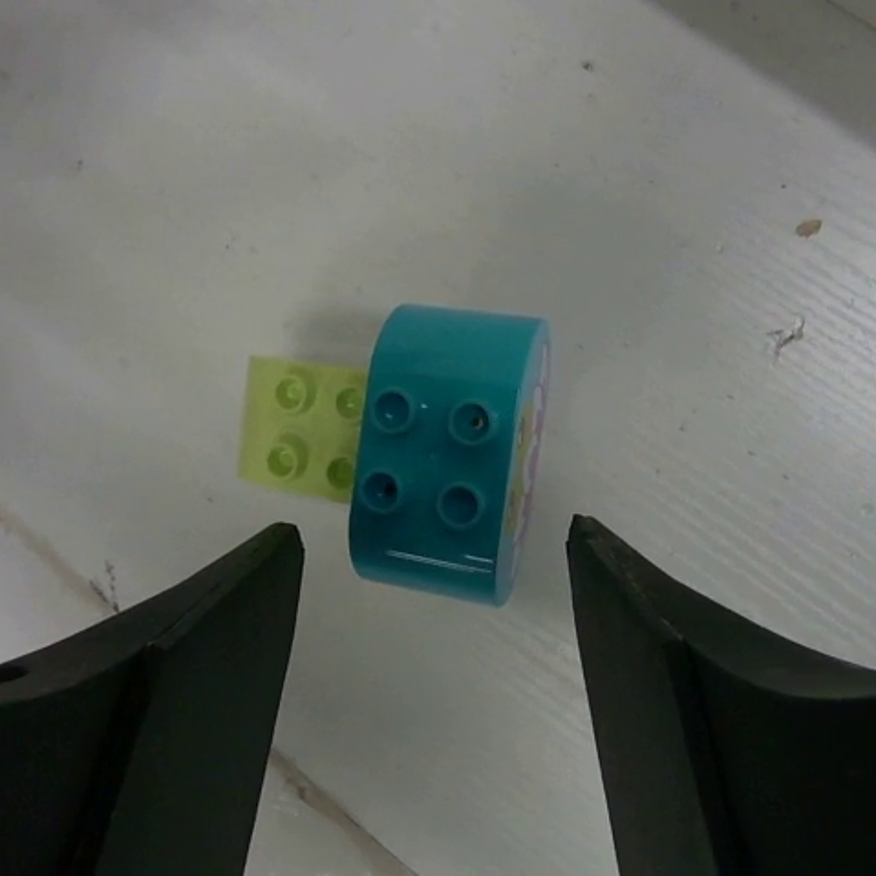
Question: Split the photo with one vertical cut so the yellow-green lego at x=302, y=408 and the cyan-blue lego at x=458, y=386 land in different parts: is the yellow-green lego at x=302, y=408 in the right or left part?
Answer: left

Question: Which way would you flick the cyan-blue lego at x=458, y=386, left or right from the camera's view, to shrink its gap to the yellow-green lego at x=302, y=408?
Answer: left

